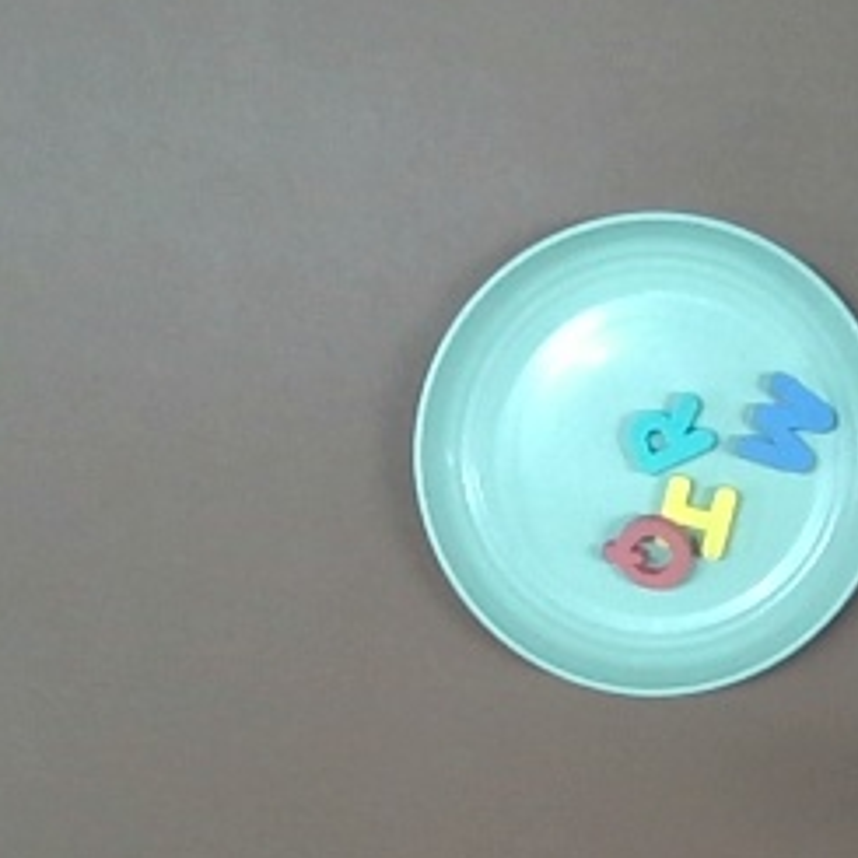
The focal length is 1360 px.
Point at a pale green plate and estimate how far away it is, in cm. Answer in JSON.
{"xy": [541, 474], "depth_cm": 58.6}
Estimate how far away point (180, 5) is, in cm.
56.1
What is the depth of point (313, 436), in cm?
59.2
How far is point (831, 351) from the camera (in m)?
0.56
